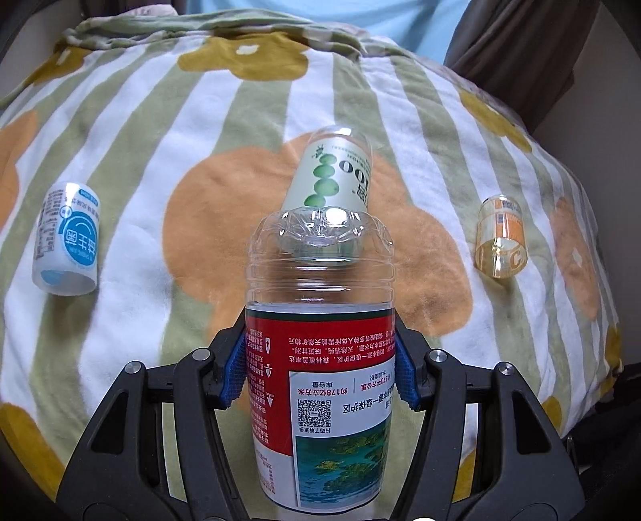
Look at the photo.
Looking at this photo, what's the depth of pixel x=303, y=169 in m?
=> 0.171m.
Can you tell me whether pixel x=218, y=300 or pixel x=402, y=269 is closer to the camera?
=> Pixel x=218, y=300.
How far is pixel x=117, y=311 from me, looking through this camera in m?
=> 0.126m.
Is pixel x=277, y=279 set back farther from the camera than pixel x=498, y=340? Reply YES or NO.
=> NO.
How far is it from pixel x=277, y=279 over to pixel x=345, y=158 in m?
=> 0.122m.
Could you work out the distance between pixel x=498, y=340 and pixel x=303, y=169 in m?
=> 0.234m.
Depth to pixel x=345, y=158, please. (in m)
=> 0.172m.
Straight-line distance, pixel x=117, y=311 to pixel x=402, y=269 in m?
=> 0.225m.
